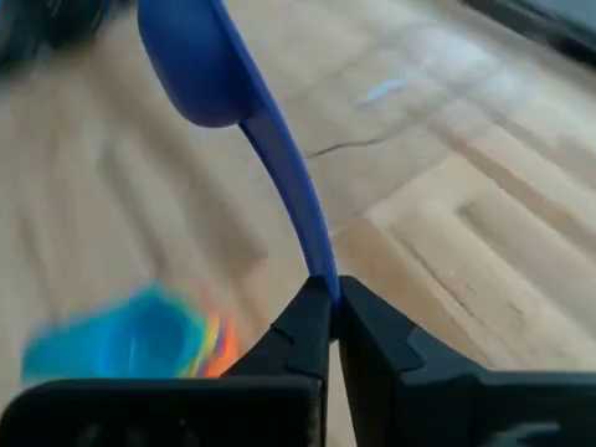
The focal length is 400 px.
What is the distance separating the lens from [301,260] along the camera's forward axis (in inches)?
12.78

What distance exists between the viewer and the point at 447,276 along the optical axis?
0.29 meters

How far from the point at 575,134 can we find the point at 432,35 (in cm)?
17.2

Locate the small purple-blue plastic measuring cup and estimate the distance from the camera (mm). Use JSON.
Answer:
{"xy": [193, 65], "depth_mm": 99}

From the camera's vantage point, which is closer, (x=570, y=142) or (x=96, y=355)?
(x=96, y=355)

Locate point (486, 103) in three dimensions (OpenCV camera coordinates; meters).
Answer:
(0.166, -0.106, 0.356)

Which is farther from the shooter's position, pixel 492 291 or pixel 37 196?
pixel 37 196

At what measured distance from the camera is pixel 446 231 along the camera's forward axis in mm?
309

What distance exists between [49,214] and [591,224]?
1.584 ft

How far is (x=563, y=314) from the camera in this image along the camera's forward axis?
26.4 centimetres

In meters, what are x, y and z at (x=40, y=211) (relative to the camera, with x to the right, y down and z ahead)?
(-0.268, -0.012, 0.414)

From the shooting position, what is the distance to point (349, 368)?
3.34 inches

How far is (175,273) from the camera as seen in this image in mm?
344

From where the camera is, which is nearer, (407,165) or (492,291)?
(492,291)

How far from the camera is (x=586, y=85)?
13.47 inches

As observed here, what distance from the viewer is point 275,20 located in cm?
48.1

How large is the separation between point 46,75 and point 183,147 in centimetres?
28.0

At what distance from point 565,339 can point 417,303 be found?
9.3cm
